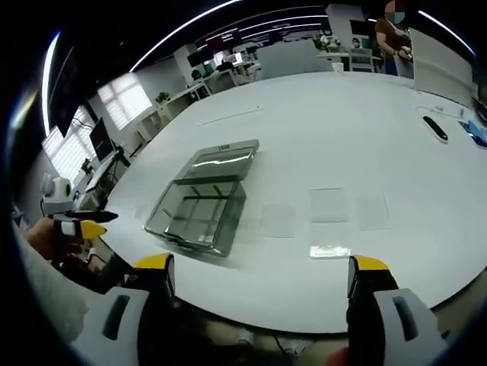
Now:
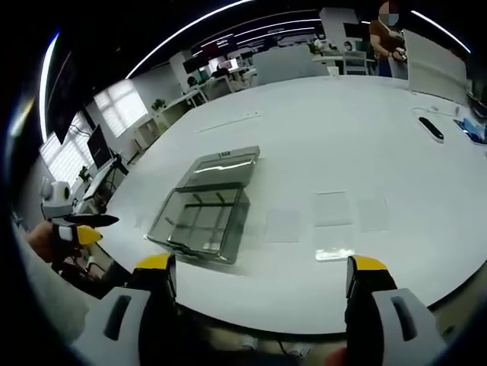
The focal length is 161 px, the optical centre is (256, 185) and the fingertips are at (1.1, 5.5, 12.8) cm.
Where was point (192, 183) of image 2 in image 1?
[191, 175]
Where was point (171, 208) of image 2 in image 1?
[169, 200]
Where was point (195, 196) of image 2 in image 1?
[193, 188]
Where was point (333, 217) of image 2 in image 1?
[329, 214]
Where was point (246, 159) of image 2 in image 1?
[244, 153]
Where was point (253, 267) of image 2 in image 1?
[247, 261]
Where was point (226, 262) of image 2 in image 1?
[220, 255]
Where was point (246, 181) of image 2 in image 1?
[244, 174]
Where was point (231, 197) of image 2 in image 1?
[227, 190]
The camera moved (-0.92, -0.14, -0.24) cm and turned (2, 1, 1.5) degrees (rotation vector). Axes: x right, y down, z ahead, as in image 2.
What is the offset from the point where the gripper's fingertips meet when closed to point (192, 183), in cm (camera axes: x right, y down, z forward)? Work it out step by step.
In image 1: (191, 175)
Lens distortion: small
Without the rotation = (191, 175) rotated by (-2, -1, -1.5) degrees = (188, 182)
Shift in x = 188 - 192 = -4 px, too small to triangulate
Estimated depth ≈ 31.9 cm
Right of the camera ≈ -13.3 cm
Down from the camera ≈ -0.5 cm
Offset = (right, down, depth) - fingertips = (-13.3, -0.5, 31.9) - (1.1, 5.5, 12.8) = (-14.4, -6.0, 19.1) cm
Would closing now pinch that exact spot? no
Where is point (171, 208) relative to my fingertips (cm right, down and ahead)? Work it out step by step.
In image 1: (169, 200)
Lens distortion: too large to triangulate
Estimated depth ≈ 28.6 cm
Right of the camera ≈ -16.9 cm
Down from the camera ≈ 4.5 cm
Offset = (right, down, depth) - fingertips = (-16.9, 4.5, 28.6) - (1.1, 5.5, 12.8) = (-18.0, -1.0, 15.8) cm
Would closing now pinch that exact spot? no
